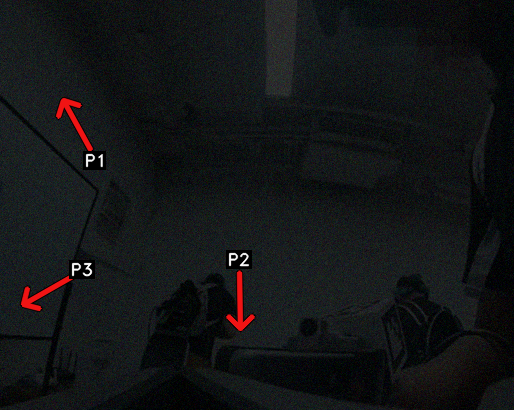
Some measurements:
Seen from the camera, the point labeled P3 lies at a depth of 0.579 m.
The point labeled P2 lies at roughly 2.175 m from the camera.
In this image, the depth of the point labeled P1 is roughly 1.288 m.
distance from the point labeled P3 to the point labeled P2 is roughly 2.005 m
